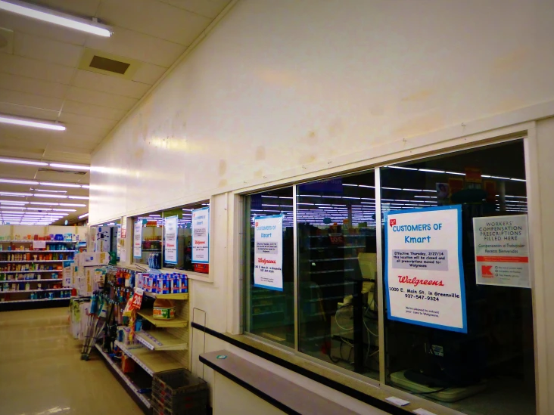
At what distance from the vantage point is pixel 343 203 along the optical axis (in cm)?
348

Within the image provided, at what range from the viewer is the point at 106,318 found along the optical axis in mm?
6412

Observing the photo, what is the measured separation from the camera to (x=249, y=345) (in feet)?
10.7

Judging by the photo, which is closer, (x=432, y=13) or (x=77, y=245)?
(x=432, y=13)

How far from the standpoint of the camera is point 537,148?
1.62 metres

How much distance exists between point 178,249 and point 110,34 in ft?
8.37

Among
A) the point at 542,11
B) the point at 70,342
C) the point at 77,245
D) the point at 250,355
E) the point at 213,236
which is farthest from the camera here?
the point at 77,245

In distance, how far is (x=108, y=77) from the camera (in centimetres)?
555

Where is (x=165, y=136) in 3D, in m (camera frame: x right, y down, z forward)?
(-1.51, -0.96, 5.38)

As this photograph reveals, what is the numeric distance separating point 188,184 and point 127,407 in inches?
102

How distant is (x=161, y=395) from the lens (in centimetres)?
375

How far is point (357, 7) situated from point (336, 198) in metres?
1.58

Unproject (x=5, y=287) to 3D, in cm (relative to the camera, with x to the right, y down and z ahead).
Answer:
(-819, 242, 1202)

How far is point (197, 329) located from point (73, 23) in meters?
3.35

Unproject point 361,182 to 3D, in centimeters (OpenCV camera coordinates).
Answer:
(61, -18, 286)

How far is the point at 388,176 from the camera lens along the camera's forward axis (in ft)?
7.78

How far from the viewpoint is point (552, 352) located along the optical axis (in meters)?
1.54

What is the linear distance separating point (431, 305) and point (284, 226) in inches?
56.6

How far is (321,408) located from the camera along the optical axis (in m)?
2.36

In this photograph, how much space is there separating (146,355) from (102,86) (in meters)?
3.86

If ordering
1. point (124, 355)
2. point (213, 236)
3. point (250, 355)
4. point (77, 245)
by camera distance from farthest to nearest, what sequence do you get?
point (77, 245), point (124, 355), point (213, 236), point (250, 355)

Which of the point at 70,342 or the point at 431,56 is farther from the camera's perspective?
the point at 70,342

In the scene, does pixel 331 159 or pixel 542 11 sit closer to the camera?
pixel 542 11
